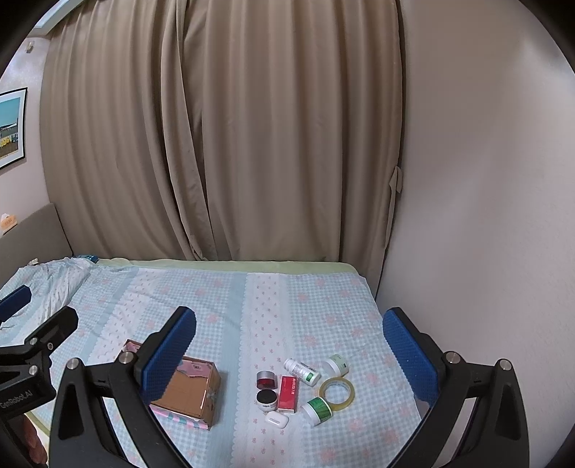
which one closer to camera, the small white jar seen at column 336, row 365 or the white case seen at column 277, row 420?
The white case is closest.
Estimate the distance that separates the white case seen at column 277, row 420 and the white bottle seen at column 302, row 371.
It comes to 17.7 centimeters.
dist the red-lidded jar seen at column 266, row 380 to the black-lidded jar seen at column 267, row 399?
About 6.8 centimeters apart.
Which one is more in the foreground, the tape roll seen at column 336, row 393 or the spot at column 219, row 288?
The nearer one is the tape roll seen at column 336, row 393.
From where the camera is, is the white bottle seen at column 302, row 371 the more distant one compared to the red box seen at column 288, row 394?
yes
